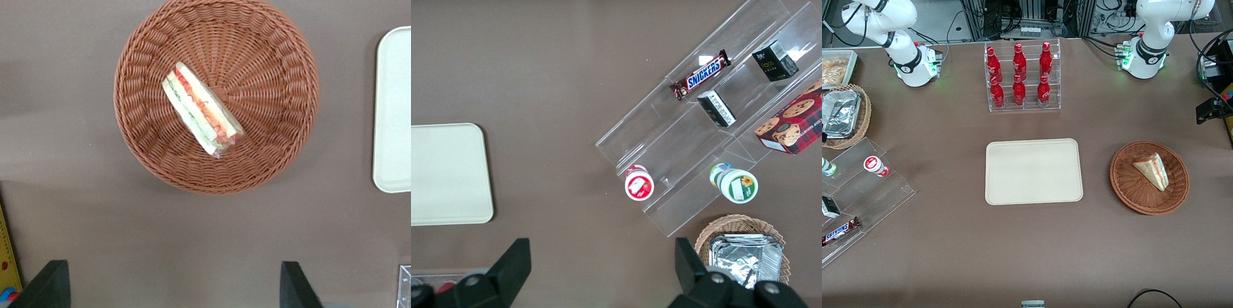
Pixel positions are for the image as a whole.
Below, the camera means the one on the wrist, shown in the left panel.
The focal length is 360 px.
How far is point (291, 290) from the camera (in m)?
0.127
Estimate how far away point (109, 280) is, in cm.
66.7
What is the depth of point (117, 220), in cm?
63.1
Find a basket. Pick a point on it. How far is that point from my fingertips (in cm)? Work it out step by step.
Where the fingertips would meet: at (177, 266), depth ≈ 16.3 cm
Basket: at (148, 63), depth ≈ 53.9 cm
Forward = object depth - fingertip depth = 53.9 - 16.3 = 37.6 cm
Right of the fingertips ≈ -7.2 cm
Down from the fingertips ≈ -18.6 cm
Total distance = √(forward² + right² + down²) = √(37.6² + (-7.2)² + (-18.6)²) = 42.6 cm
